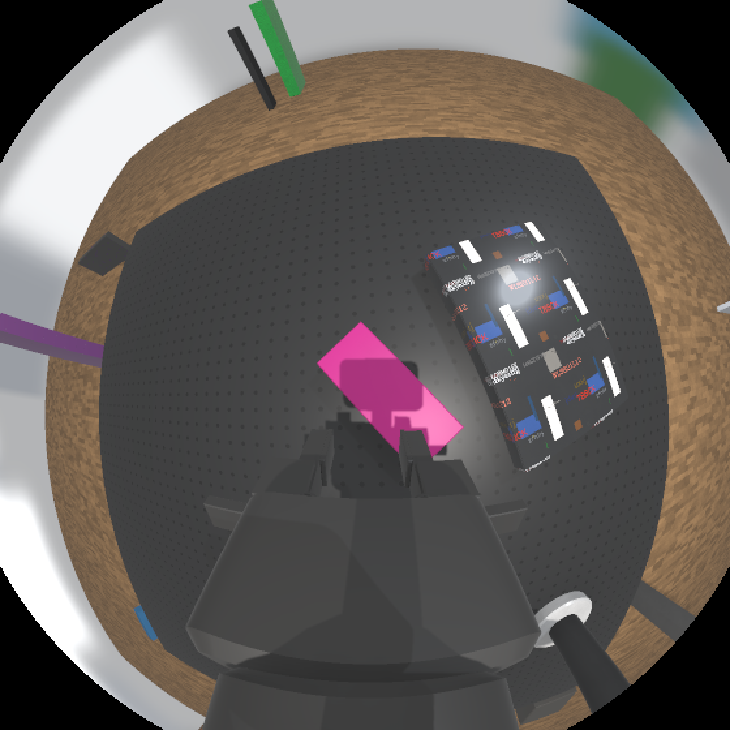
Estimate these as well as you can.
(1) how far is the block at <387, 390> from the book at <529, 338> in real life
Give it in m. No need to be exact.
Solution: I get 0.13 m.
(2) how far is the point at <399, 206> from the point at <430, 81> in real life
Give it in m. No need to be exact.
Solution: I get 2.57 m.
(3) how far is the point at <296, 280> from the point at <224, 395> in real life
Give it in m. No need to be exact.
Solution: I get 0.15 m.
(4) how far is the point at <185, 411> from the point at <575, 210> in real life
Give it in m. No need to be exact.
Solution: I get 0.58 m.
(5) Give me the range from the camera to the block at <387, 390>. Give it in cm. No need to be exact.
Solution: About 20 cm from the camera.
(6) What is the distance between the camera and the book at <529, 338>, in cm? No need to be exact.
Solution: About 19 cm.
